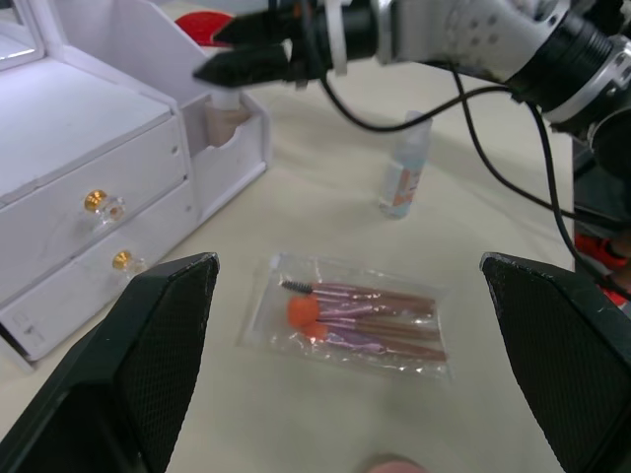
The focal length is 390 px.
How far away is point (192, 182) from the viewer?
0.311m

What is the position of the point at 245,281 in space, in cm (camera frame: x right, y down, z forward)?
(-5.6, 3.8, 31.5)

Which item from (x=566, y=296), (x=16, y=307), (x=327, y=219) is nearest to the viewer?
(x=566, y=296)

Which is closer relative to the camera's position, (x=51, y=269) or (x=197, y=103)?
(x=51, y=269)

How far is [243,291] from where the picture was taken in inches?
12.10

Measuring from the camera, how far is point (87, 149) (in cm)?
22.8

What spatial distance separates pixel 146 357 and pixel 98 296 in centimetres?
23.9

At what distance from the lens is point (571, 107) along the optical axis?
0.853ft

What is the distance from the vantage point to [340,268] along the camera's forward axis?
1.084 feet

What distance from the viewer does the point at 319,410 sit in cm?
24.5

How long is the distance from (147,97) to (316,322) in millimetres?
201

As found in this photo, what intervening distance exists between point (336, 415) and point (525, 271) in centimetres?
19.5

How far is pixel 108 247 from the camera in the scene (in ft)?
0.849

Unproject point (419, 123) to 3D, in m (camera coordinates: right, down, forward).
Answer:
(0.085, -0.090, 0.315)

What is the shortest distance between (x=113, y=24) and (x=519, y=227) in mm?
449

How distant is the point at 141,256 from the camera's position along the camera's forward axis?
0.289 m

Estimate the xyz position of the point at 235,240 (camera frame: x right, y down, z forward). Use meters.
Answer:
(-0.071, 0.006, 0.347)

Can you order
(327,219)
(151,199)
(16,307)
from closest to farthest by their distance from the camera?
(16,307) → (151,199) → (327,219)

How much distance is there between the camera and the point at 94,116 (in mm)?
256

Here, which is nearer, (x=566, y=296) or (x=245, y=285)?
(x=566, y=296)

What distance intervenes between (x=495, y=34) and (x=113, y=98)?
0.260m

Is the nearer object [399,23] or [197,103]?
[399,23]
